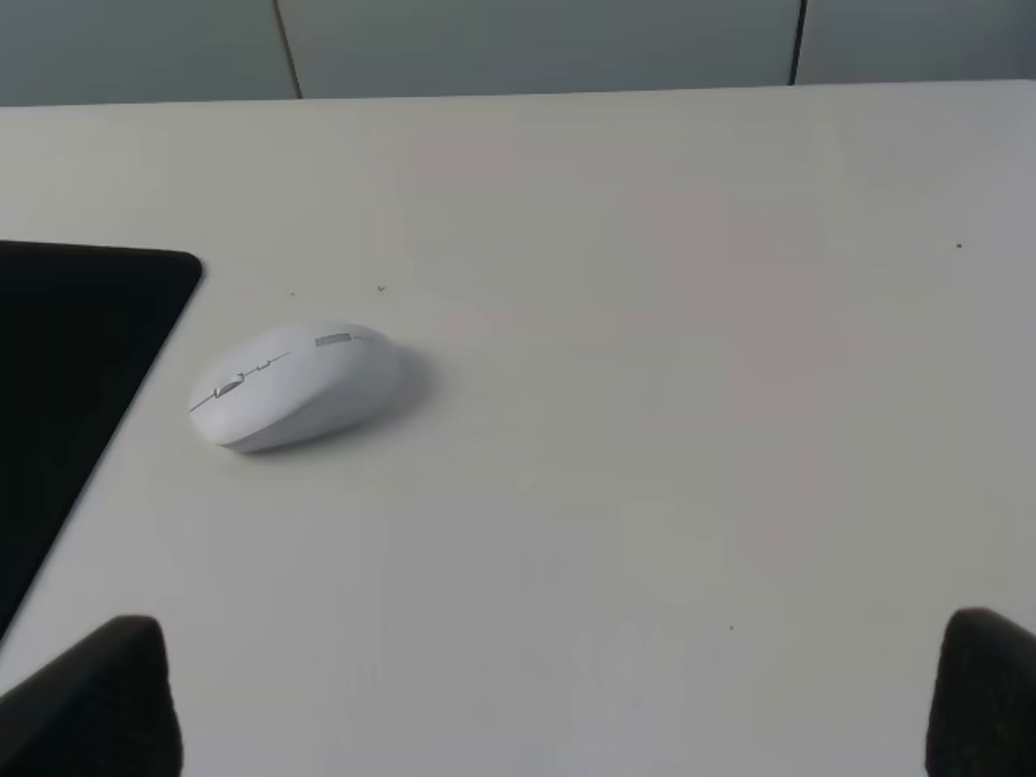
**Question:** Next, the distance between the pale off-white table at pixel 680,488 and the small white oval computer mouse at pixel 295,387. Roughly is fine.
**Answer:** About 19 cm.

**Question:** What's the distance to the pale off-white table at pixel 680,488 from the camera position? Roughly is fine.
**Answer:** About 45 cm.

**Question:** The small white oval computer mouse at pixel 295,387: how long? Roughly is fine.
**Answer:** About 11 cm.

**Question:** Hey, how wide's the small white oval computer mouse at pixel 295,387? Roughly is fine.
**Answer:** About 6 cm.

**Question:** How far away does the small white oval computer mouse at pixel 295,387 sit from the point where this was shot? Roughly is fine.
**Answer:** About 47 cm.

